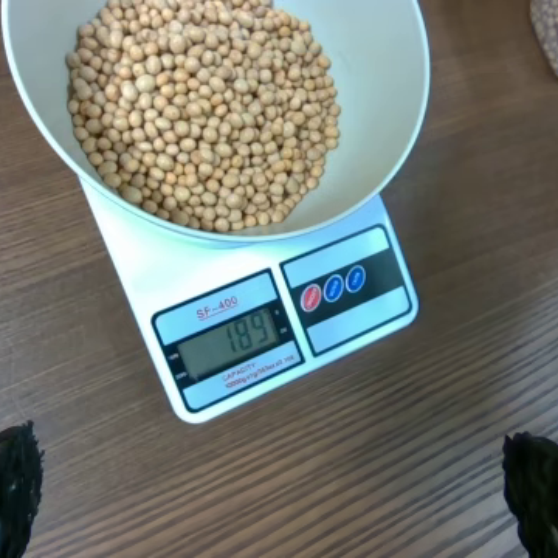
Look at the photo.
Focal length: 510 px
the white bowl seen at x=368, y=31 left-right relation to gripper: right
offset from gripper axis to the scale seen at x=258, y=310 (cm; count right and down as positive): [-1.4, 6.1]
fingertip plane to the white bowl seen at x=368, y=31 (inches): 7.9
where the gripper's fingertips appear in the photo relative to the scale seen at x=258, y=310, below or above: below
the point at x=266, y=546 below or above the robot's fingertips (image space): below
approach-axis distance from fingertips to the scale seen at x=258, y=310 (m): 0.163
